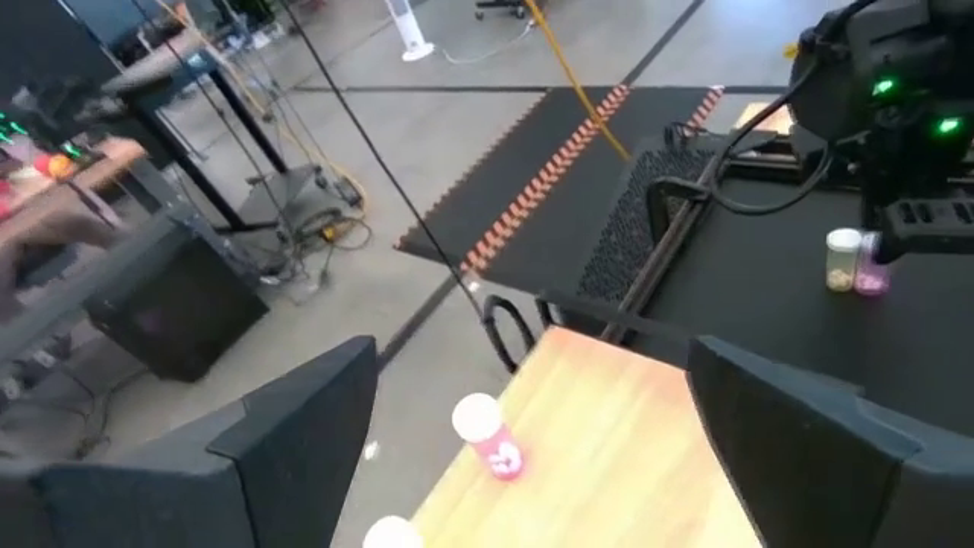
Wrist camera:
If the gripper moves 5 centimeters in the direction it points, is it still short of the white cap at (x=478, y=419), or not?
yes
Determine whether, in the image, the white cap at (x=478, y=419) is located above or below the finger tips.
below
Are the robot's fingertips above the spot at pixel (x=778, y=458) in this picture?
yes
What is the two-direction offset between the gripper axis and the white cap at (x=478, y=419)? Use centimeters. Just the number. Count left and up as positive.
+1.7, -11.0
